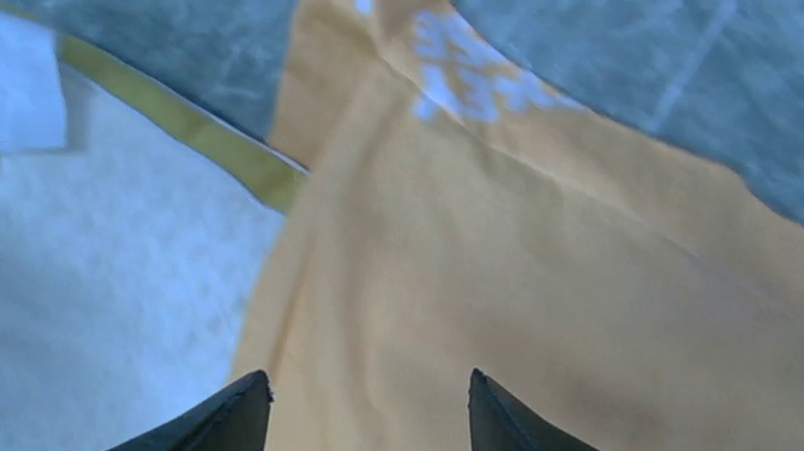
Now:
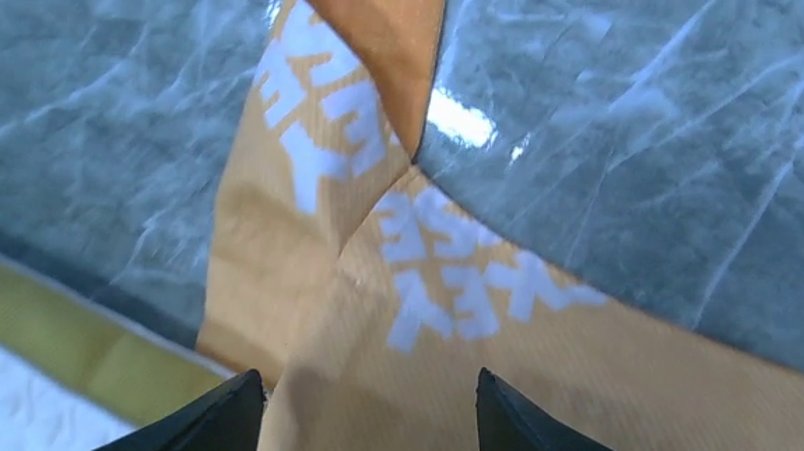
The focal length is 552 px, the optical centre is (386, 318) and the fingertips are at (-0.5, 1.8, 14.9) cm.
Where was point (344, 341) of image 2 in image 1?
[381, 109]
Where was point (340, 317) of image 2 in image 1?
[379, 92]
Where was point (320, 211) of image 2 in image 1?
[373, 11]
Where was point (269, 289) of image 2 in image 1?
[326, 98]
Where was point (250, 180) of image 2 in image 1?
out of view
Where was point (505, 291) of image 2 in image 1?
[506, 94]
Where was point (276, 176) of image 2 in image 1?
out of view
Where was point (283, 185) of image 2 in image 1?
out of view
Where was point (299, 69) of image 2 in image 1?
out of view
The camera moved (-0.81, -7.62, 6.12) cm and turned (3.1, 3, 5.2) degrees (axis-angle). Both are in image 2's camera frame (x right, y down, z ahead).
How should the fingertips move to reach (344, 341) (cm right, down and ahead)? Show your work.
In image 1: (381, 109)
Lens distortion: small
Without the rotation = (381, 109) rotated by (-3.1, -3, -5.2) degrees = (335, 145)
Parallax in y = 145 - 341 = -196 px
Pixels from centre = 145 - 318 = -173 px
Depth = (focal length * move down - pixels from centre * move ahead) / parallax = (552 * (-7.62) - (-173) * 6.12) / (-196) = (-4206.24 - (-1058.76)) / (-196) = -3147.48 / (-196) = 16.1 cm
Right of the camera = (x - centre x) * depth / focal length = (344 - 386) * 16.1 / 552 = -1.2 cm
Down from the camera = (y - centre y) * depth / focal length = (341 - 318) * 16.1 / 552 = 0.7 cm
Offset = (right, down, depth) - fingertips = (-1.2, 0.7, 16.1) - (-0.5, 1.8, 14.9) = (-0.7, -1.1, 1.2) cm
If I closed now, would that point be between the fingertips? no
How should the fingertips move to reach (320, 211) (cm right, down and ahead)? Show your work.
In image 1: (373, 11)
Lens distortion: small
Without the rotation = (373, 11) rotated by (-3.1, -3, -5.2) degrees = (319, 52)
Parallax in y = 52 - 211 = -159 px
Pixels from centre = 52 - 318 = -266 px
Depth = (focal length * move down - pixels from centre * move ahead) / parallax = (552 * (-7.62) - (-266) * 6.12) / (-159) = (-4206.24 - (-1627.92)) / (-159) = -2578.32 / (-159) = 16.2 cm
Right of the camera = (x - centre x) * depth / focal length = (320 - 386) * 16.2 / 552 = -1.9 cm
Down from the camera = (y - centre y) * depth / focal length = (211 - 318) * 16.2 / 552 = -3.1 cm
Offset = (right, down, depth) - fingertips = (-1.9, -3.1, 16.2) - (-0.5, 1.8, 14.9) = (-1.4, -4.9, 1.3) cm
If I closed now, would that point be between the fingertips? no
